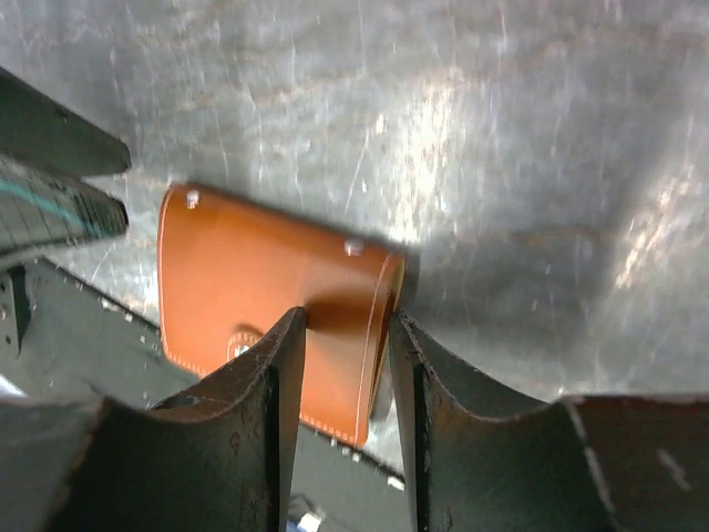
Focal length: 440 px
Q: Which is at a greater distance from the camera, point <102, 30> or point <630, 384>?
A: Point <102, 30>
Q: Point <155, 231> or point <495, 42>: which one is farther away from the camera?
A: Point <155, 231>
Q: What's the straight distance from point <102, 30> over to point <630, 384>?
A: 23.8 cm
